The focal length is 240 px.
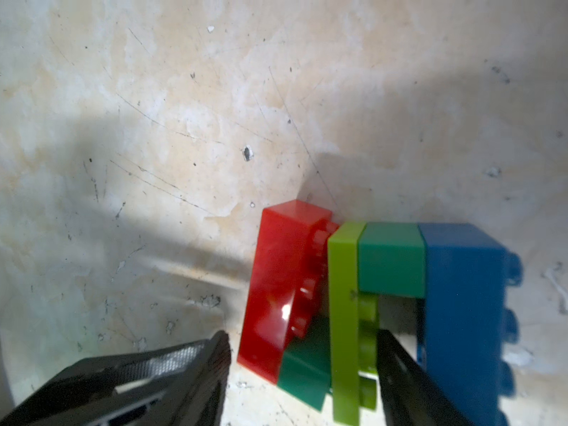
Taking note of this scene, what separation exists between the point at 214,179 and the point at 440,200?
107 millimetres

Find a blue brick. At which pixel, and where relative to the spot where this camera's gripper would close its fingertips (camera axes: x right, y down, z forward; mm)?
(467, 313), offset (45, -23, -33)

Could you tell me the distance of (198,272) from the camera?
0.483 ft

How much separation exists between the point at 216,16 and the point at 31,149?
0.199 m

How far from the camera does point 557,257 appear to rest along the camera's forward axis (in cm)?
7.8

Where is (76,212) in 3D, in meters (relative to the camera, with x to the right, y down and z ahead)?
(-0.159, -0.001, 0.192)

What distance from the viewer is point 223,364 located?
9.1cm

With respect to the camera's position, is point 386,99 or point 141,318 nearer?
point 386,99

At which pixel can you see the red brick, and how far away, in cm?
(276, 287), 9.3 cm

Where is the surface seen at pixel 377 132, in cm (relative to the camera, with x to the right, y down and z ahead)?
(3.8, -3.1, 9.6)

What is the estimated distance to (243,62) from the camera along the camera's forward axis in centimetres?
11.6

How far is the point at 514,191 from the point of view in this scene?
0.080 m

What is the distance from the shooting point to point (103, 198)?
0.575 feet

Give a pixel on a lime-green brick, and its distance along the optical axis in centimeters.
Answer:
(344, 313), 7.9 centimeters

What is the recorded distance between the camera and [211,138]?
13.0 centimetres

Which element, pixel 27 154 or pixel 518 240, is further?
pixel 27 154

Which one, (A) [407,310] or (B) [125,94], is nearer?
(A) [407,310]

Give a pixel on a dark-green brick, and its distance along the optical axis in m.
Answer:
(392, 258), 0.071 m

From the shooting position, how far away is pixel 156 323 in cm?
17.0

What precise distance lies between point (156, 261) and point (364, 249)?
0.141 metres

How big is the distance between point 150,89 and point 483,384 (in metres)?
0.191
